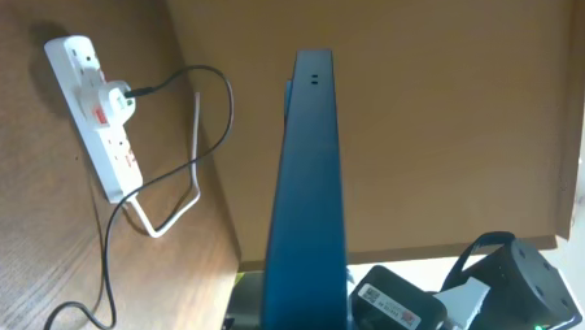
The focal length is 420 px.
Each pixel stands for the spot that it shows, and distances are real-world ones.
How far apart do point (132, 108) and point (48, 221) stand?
0.165 m

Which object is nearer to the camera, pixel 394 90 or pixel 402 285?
pixel 402 285

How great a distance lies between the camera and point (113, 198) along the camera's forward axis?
1.823 feet

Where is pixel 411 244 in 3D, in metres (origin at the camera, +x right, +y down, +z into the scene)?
(0.298, 0.199, 1.025)

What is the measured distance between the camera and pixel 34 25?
1.555ft

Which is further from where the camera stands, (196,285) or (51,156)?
(196,285)

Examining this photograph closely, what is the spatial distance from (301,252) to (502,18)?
0.863 metres

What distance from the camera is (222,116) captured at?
0.937m

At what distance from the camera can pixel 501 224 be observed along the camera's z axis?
967 mm

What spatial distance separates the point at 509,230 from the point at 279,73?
0.651 meters

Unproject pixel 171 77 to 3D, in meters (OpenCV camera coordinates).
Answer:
(-0.225, -0.164, 0.814)

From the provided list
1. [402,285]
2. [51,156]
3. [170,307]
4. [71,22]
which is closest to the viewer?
[402,285]

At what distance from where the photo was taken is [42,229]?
1.429ft

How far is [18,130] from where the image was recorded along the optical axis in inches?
16.86

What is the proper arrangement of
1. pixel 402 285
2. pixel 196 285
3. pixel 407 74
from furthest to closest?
pixel 407 74 → pixel 196 285 → pixel 402 285

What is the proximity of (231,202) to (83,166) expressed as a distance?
1.753ft

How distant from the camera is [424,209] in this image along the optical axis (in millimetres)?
976

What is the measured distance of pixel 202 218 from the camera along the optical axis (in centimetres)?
87.3

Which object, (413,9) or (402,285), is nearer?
(402,285)

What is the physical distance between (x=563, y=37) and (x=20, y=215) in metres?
0.911

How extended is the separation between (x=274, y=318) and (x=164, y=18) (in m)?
0.848

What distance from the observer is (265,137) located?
0.948 meters

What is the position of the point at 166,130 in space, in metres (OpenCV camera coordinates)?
(-0.219, -0.059, 0.758)
